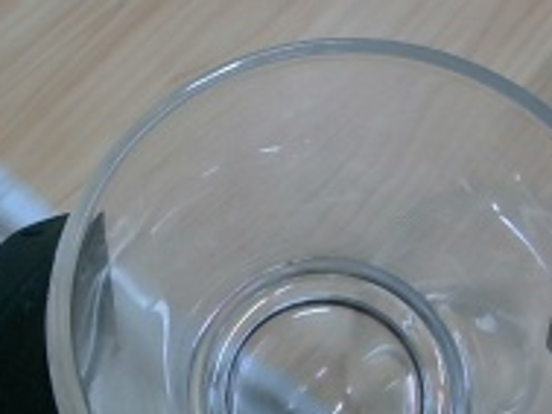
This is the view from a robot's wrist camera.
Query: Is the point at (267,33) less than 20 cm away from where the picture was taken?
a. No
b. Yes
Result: a
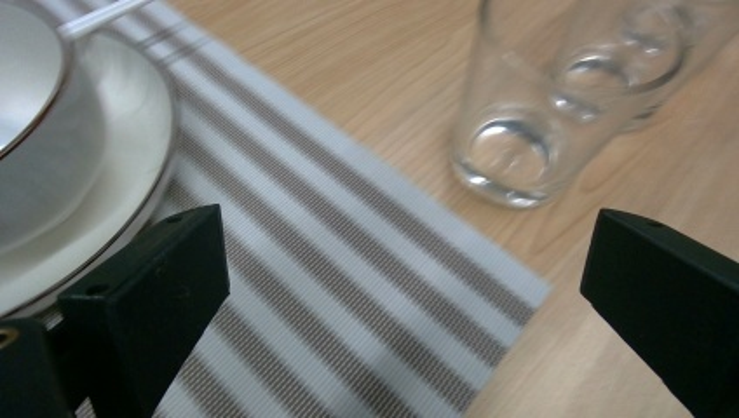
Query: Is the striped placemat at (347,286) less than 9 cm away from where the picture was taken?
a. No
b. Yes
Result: a
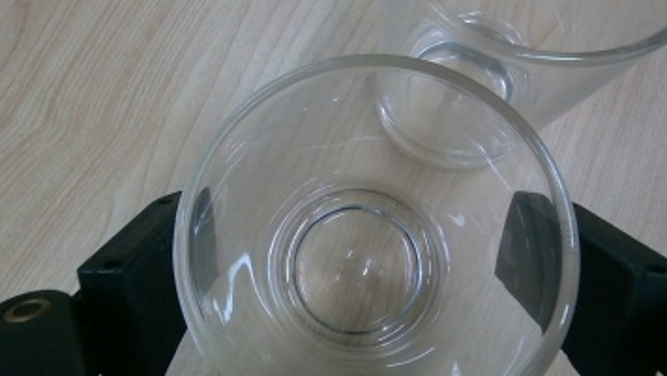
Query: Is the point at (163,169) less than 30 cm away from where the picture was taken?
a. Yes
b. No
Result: a
